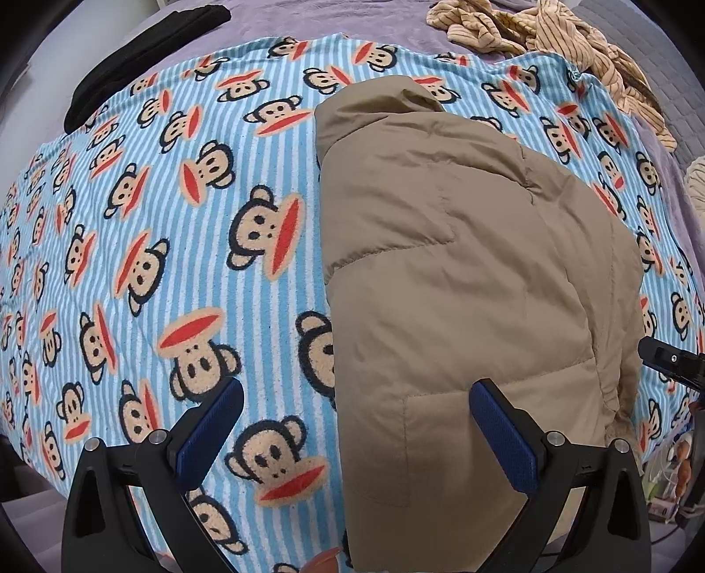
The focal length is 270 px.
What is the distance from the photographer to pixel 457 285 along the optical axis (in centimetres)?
12.1

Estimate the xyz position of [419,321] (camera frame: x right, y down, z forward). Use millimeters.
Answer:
(29, 9, 121)

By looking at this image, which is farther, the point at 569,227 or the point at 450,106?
the point at 450,106

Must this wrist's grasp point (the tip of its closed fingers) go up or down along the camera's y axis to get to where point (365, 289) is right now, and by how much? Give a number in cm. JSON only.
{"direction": "up", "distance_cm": 4.1}

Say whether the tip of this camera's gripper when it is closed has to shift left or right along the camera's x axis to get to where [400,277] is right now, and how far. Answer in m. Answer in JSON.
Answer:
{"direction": "right", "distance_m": 0.022}

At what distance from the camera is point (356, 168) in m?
0.15

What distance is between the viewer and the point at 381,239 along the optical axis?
136 mm

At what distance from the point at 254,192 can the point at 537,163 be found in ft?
0.80

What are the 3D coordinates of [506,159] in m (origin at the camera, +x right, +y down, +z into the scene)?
(0.098, -0.092, 0.139)

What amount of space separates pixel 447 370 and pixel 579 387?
0.09 meters

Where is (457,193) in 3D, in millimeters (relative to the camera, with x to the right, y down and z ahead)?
(55, -58, 131)

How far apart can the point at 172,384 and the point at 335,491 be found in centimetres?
16.5

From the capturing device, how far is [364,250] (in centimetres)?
14.0

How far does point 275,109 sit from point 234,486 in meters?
0.40

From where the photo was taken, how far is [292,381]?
20.2 centimetres

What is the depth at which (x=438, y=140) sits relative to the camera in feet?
0.47

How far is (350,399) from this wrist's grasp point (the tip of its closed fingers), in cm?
1.5

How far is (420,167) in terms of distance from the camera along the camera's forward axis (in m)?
0.14

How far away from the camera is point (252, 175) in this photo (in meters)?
0.24

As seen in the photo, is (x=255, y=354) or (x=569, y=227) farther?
(x=255, y=354)

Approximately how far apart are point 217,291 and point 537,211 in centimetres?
24.8

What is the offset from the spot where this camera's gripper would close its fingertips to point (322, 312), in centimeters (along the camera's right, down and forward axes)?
(-2.6, -2.6, 8.7)

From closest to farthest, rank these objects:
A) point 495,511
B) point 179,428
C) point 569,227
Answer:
point 179,428, point 495,511, point 569,227

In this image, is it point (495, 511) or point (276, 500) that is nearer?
point (495, 511)

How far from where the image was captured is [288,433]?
7.51 inches

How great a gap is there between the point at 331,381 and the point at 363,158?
0.16m

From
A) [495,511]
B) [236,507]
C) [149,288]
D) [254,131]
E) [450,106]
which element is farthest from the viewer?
[450,106]
